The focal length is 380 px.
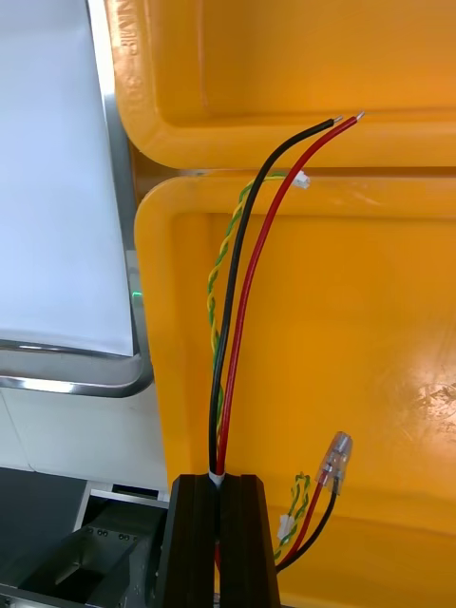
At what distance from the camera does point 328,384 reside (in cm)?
25.8

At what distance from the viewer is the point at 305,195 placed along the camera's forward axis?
0.146m

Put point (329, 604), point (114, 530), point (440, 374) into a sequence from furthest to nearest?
point (114, 530)
point (329, 604)
point (440, 374)

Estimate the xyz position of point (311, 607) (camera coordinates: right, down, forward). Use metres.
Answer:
(0.065, 0.217, 0.265)

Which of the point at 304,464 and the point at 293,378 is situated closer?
the point at 293,378

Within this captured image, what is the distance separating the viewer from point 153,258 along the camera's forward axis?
16.8 cm

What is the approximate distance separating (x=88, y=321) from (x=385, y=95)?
0.227 meters

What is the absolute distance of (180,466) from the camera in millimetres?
231

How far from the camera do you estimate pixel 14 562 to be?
0.456m

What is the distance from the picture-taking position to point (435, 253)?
0.680 ft

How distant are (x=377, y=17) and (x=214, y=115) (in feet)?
0.279

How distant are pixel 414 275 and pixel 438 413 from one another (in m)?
0.105

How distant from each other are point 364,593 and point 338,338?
19.0 cm

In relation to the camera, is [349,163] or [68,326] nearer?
[349,163]

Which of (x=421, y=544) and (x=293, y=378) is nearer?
(x=293, y=378)

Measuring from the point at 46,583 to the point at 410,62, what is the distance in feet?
2.034

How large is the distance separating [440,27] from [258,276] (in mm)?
146

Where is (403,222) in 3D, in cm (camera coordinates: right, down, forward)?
(10.0, -4.4, 20.4)

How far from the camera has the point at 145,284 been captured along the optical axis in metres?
0.175

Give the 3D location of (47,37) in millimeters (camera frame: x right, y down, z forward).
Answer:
(-90, -138, 192)

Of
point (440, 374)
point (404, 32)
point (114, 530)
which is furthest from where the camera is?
point (114, 530)

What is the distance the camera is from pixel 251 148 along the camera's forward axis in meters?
0.141

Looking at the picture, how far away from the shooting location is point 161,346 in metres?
0.190
